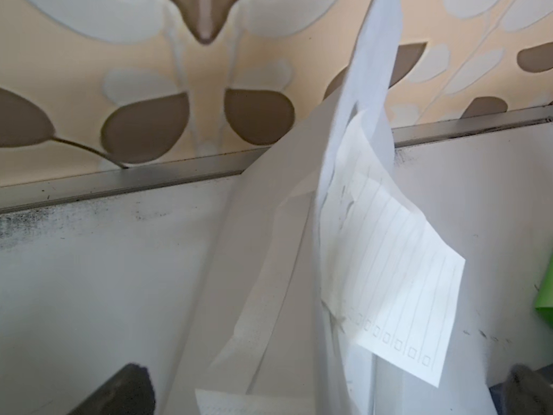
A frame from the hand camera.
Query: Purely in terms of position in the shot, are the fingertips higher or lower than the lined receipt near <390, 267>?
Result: lower
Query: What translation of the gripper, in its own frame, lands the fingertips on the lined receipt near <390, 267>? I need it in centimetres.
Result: right by 3.1 centimeters, down by 2.6 centimeters, forward by 7.5 centimeters
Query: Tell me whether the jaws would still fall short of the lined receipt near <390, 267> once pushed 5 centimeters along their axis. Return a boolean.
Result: true
